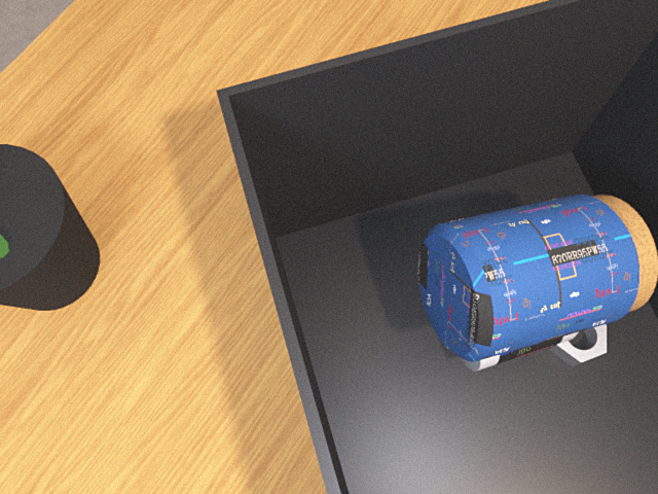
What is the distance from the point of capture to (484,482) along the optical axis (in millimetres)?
447

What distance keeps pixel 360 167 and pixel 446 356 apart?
0.17 metres

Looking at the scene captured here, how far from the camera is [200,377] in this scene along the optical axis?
485 millimetres

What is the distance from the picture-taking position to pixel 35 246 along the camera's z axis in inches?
16.23

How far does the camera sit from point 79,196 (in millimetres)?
548

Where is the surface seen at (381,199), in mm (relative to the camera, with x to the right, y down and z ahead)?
(47, -42, 514)

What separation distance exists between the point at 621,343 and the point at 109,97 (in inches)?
20.84

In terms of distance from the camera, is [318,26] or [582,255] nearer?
[582,255]

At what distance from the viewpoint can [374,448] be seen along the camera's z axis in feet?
1.50

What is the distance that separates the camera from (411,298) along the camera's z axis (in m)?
0.50

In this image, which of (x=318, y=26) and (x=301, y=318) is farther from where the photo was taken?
(x=318, y=26)

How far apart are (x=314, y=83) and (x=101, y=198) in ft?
0.99

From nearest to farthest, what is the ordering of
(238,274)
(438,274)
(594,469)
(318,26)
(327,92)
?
(327,92) < (438,274) < (594,469) < (238,274) < (318,26)

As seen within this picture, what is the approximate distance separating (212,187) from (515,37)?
12.03 inches

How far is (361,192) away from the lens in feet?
1.60

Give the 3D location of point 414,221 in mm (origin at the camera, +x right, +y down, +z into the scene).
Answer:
(78, -23, 524)

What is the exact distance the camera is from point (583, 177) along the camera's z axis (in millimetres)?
534

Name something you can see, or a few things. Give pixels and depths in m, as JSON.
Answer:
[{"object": "jar", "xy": [535, 273], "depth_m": 0.335}]
